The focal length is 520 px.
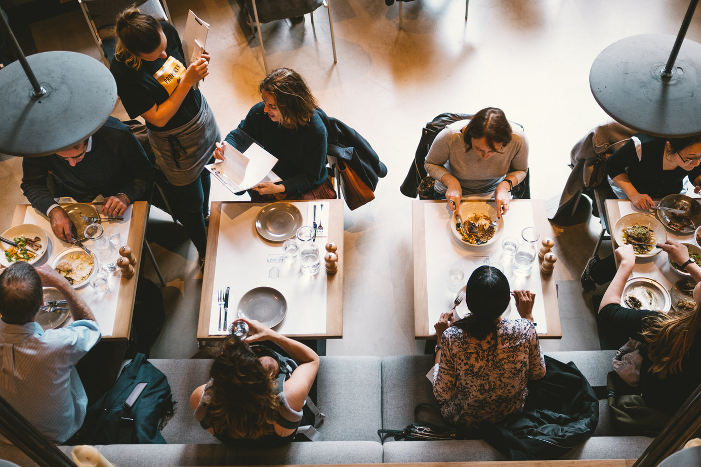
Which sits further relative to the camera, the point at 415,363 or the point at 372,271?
the point at 372,271

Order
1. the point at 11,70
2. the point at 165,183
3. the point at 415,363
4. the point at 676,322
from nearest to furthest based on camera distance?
the point at 11,70
the point at 676,322
the point at 415,363
the point at 165,183

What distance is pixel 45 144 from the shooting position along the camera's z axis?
1561 millimetres

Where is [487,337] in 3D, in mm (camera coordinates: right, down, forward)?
(551, 421, 2095)

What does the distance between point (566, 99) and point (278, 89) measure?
2.90 meters

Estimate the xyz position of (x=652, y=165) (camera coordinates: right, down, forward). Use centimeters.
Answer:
(170, -38, 294)

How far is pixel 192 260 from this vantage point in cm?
380

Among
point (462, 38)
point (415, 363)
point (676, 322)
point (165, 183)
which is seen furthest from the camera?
point (462, 38)

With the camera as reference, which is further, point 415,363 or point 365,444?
point 415,363

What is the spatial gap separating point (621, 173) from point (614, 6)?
293 cm

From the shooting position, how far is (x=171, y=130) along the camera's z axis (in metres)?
3.07

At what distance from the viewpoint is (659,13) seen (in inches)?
197

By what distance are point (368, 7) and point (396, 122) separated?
157cm

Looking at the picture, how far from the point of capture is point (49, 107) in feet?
5.28

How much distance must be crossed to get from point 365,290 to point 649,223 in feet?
5.86

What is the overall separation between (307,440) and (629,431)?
1.50 meters

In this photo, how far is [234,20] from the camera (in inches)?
205

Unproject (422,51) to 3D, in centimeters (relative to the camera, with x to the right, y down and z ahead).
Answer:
(68, -171, 491)

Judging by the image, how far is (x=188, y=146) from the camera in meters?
3.19

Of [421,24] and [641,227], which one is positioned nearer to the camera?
[641,227]

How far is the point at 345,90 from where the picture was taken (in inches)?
184

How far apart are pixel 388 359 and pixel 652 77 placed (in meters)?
1.84

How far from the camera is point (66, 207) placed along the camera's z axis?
291 cm
